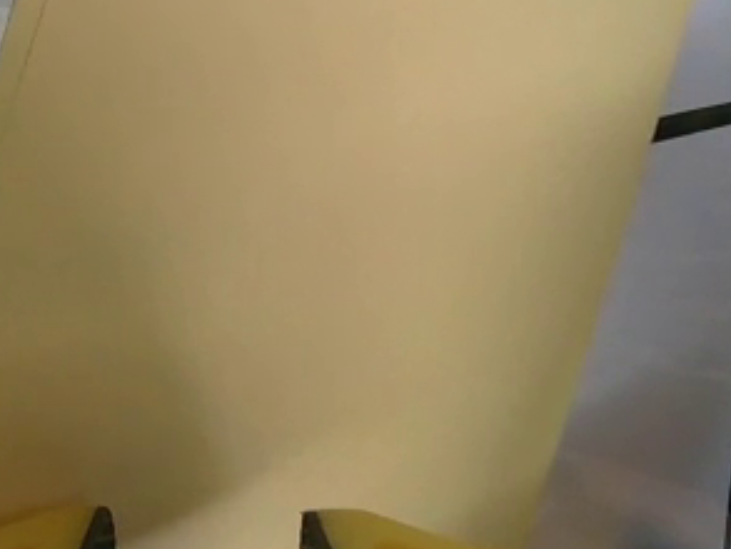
In this image, which is closer: pixel x=672, y=123 or the paper at x=323, y=163? Use a full sentence. -> Of the two, pixel x=672, y=123 and the paper at x=323, y=163, the one nearest the camera is the paper at x=323, y=163.
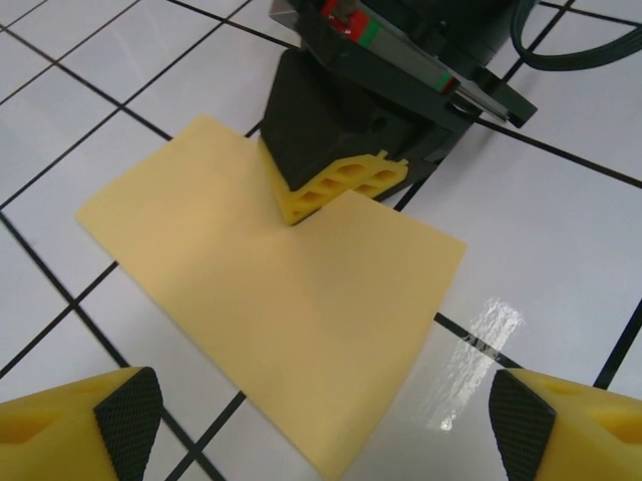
In this image, which is closer: the paper at x=272, y=302 or pixel x=336, y=44? Use a full sentence. -> Of the two, the paper at x=272, y=302 and pixel x=336, y=44, the one nearest the camera is pixel x=336, y=44.
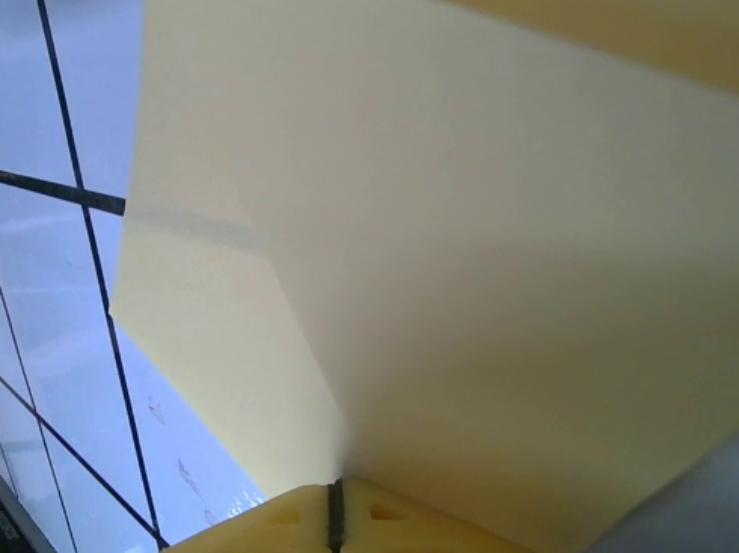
In this image, which is closer: pixel x=122, y=136 or the sheet at x=522, y=261? Use a full sentence. -> Of the two, pixel x=122, y=136 and the sheet at x=522, y=261, the one nearest the camera is the sheet at x=522, y=261.
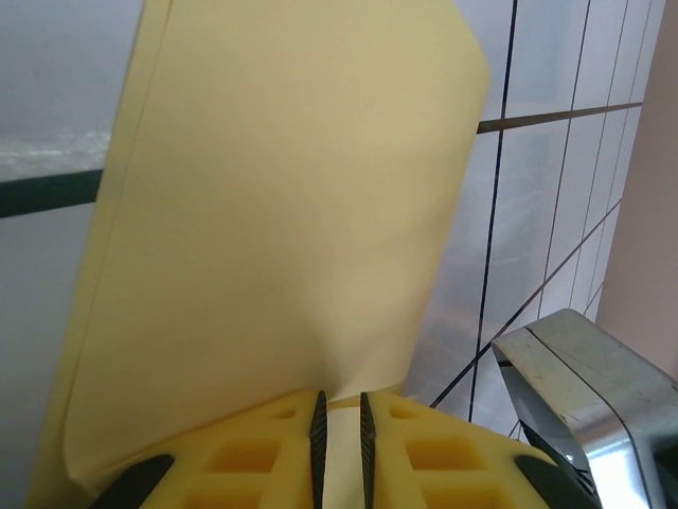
In this image, which is closer: pixel x=332, y=449 or pixel x=88, y=466? Use a full sentence. -> Of the two, pixel x=332, y=449 and pixel x=88, y=466, the one nearest the camera is pixel x=88, y=466.
